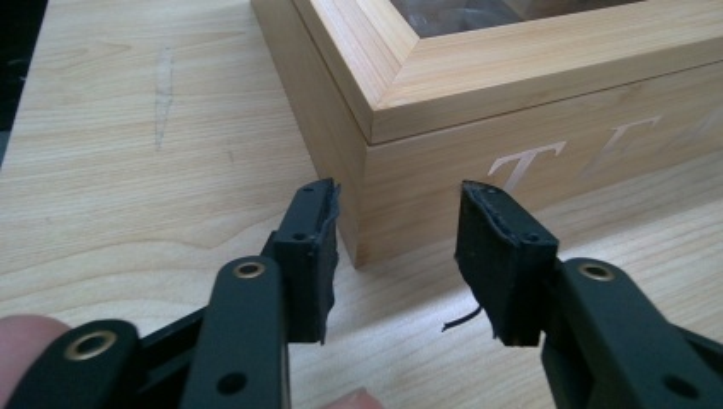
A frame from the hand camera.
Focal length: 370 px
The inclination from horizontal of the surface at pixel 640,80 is 89°.
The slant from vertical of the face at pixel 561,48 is 89°.
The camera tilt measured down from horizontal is 56°.
